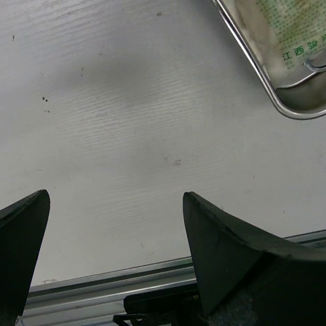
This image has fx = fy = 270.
| the green packet seen at (297, 28) approach depth from the jaw tips (mm) | 121 |
| the scissors seen at (324, 57) offset left or right of the fingertips (mm) | right by 161 |
| distance from fingertips to the tray seen at (290, 102) (mm) | 166 |
| left or right from the fingertips to the green packet seen at (297, 28) | right |
| the scissors seen at (324, 57) z distance from camera (mm) | 210 |
